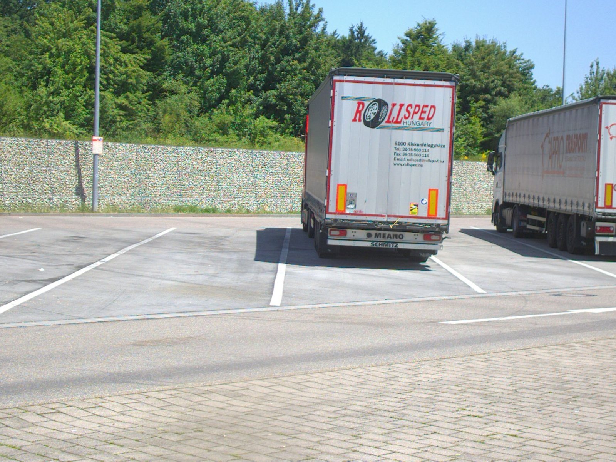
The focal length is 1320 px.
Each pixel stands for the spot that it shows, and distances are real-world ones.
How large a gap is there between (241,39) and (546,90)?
73.0 ft

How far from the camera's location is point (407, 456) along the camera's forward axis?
7394 millimetres

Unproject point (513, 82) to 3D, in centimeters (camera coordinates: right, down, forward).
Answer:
(1102, -791, 7093)

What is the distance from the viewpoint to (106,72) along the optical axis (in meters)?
52.4

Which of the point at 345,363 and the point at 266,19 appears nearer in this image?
the point at 345,363

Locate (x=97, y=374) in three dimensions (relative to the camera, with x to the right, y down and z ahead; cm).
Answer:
(-176, 119, 1102)

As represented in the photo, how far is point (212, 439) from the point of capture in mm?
7695

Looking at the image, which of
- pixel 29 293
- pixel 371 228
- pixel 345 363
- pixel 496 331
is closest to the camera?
pixel 345 363

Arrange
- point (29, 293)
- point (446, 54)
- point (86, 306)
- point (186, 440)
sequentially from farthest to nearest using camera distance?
point (446, 54) → point (29, 293) → point (86, 306) → point (186, 440)

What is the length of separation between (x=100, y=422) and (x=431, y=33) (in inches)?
2488

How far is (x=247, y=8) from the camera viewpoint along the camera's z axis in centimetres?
5925

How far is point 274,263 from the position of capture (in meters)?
27.1

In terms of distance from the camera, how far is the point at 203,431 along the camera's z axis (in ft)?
26.1

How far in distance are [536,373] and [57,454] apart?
4.87 m

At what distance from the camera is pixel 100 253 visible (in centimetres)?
2717

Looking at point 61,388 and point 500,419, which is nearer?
point 500,419

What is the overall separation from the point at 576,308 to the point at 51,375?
10368mm

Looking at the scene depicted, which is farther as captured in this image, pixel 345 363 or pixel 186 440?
pixel 345 363

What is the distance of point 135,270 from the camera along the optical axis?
2377 cm

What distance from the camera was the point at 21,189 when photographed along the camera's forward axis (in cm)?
4628

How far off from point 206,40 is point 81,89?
7944mm

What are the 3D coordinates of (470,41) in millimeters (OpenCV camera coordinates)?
(9003, -10447, 73225)

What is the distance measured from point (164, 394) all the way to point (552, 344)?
20.0ft
